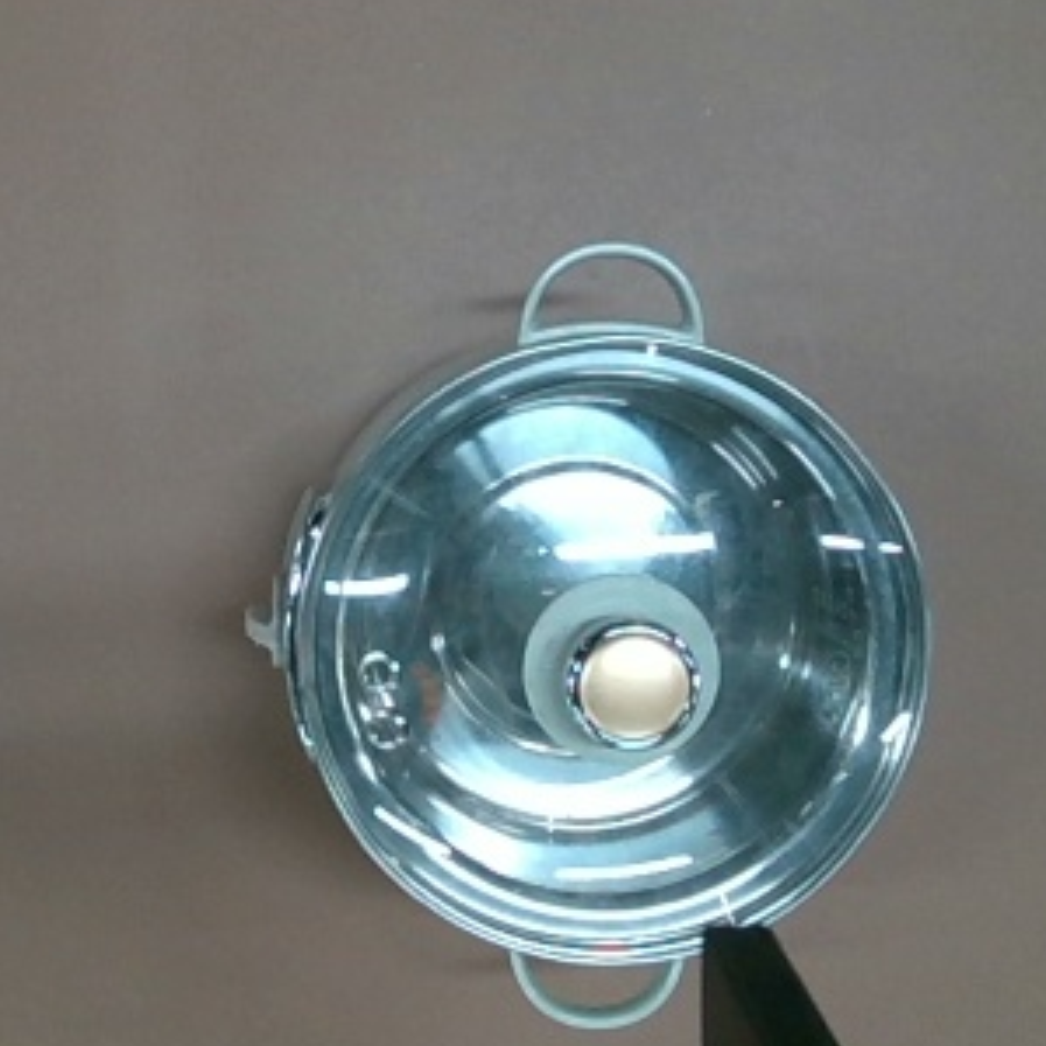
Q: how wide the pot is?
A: 25.0 centimetres
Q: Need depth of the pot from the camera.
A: 47.0 centimetres
